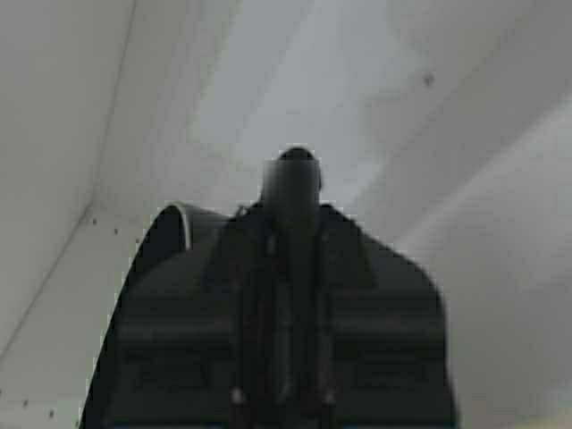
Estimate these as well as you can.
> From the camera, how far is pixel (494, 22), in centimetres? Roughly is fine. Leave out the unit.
40
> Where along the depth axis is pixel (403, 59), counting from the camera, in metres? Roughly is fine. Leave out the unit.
0.44
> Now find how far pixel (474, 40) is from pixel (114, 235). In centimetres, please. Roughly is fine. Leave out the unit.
53
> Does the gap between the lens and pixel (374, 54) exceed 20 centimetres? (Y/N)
Y
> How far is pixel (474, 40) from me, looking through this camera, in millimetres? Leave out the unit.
413
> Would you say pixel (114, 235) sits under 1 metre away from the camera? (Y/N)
Y
